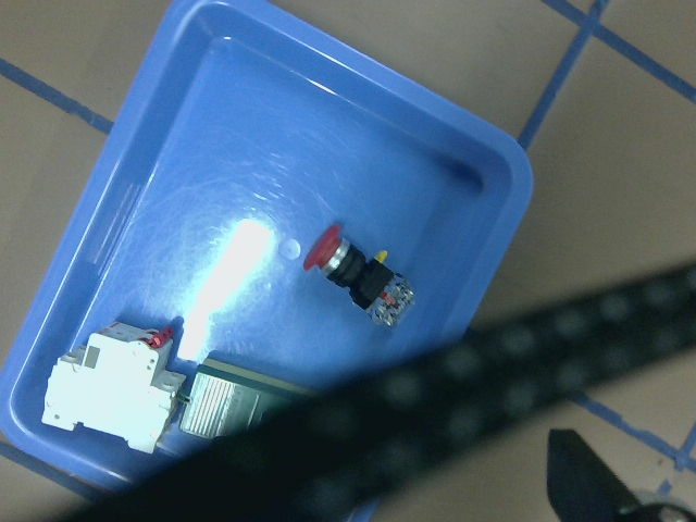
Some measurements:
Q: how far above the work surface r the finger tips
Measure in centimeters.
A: 20.3 cm
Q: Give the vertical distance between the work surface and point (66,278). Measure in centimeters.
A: 3.3 cm
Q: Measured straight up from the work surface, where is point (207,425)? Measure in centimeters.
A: 3.0 cm
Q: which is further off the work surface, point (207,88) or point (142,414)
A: point (142,414)
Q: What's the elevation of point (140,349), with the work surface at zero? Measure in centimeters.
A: 3.9 cm
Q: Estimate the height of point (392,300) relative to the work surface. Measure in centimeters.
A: 1.5 cm
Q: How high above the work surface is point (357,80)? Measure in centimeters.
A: 2.6 cm
